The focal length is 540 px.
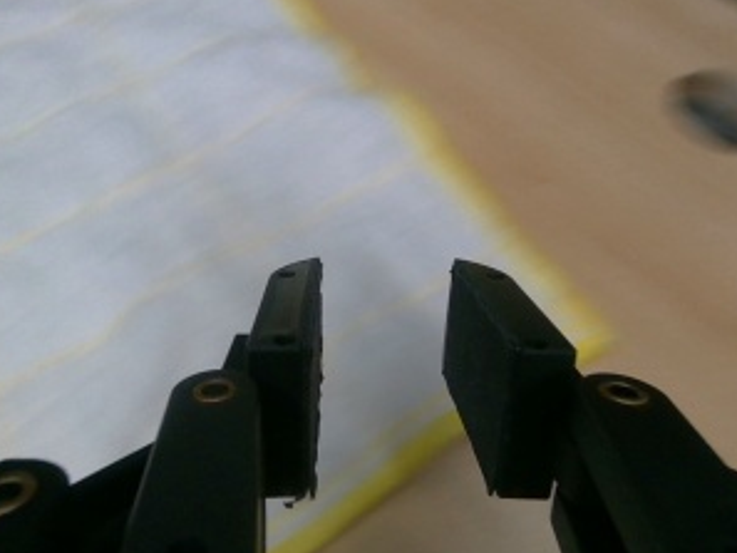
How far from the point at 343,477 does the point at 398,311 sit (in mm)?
56

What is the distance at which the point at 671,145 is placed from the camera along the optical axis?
238mm

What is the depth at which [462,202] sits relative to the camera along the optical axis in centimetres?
20.7

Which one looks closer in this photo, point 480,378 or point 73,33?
point 480,378

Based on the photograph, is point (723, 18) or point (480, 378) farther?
point (723, 18)

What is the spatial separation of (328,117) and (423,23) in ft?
0.25

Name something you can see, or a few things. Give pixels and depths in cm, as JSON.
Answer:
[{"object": "cloth", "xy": [53, 172], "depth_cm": 18.7}]

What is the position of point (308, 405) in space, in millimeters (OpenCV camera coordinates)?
(-9, 19, 77)

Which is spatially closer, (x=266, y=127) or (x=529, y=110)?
(x=266, y=127)

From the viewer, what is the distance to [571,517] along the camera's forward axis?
71 mm

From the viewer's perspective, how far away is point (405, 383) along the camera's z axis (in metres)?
0.17

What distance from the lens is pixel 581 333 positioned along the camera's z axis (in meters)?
0.19

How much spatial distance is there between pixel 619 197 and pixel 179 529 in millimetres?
214

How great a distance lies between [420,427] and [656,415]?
0.339ft

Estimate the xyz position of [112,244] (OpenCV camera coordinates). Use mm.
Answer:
(-87, -11, 177)

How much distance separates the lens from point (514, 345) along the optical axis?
77mm

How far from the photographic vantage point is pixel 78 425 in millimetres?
147

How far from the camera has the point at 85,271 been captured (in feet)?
0.56
